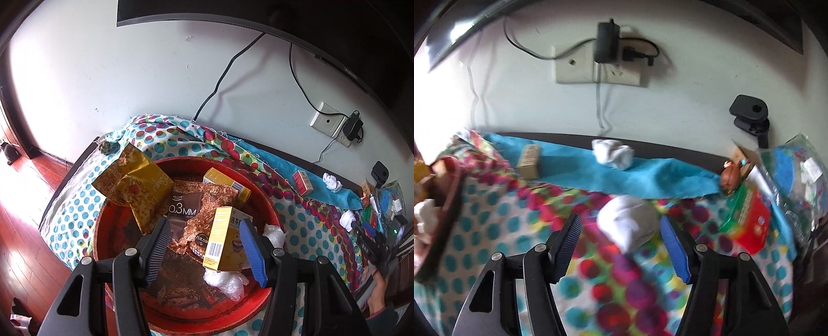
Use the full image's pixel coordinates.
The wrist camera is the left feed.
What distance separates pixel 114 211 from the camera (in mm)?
255

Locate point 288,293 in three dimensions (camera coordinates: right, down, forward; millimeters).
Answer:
(35, 47, 45)

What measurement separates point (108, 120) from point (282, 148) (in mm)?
647

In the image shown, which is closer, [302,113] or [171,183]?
[171,183]

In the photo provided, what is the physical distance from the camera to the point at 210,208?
0.794 ft

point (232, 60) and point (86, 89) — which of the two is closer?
point (232, 60)

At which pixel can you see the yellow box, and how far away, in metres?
(227, 240), 0.187 metres

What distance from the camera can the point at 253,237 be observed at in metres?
0.091

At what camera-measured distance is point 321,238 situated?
0.937 ft

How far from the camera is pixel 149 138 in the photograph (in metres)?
0.358

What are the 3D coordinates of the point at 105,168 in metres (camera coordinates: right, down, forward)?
(-0.354, -0.036, 0.494)

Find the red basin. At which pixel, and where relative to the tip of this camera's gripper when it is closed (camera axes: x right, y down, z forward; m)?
(269,206), offset (0.126, 0.021, 0.153)

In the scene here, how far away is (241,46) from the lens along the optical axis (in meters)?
0.261

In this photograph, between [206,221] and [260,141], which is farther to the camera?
[260,141]

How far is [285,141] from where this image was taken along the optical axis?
42.7 cm

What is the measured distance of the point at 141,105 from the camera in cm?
44.5

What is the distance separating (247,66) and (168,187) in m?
0.329

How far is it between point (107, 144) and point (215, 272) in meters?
0.561

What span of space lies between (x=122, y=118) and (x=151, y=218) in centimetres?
43.6
